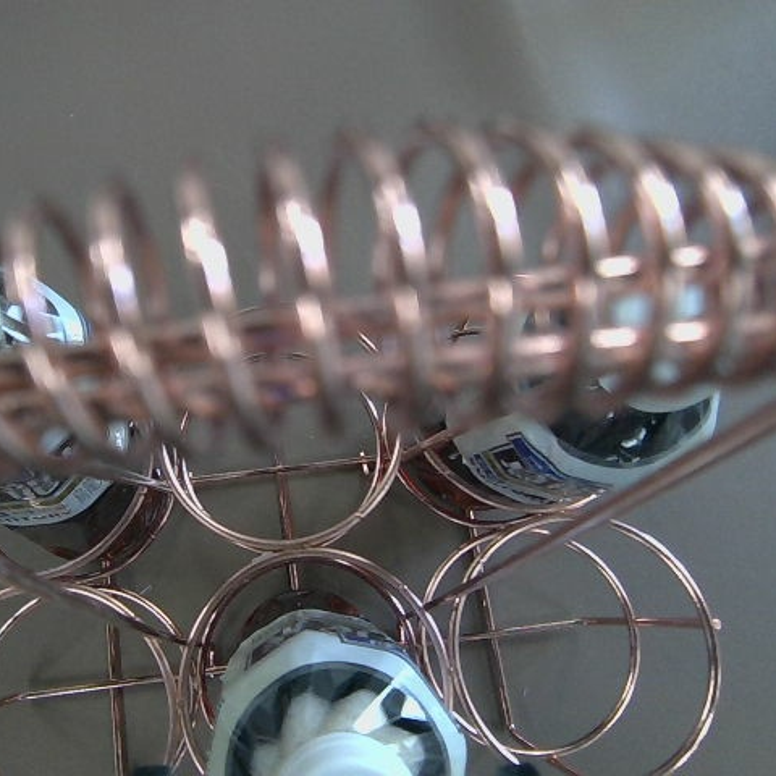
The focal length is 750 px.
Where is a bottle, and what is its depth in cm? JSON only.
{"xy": [324, 695], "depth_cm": 18.3}
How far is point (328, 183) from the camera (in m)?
0.41
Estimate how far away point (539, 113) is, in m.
0.42
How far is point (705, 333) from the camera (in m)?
0.12
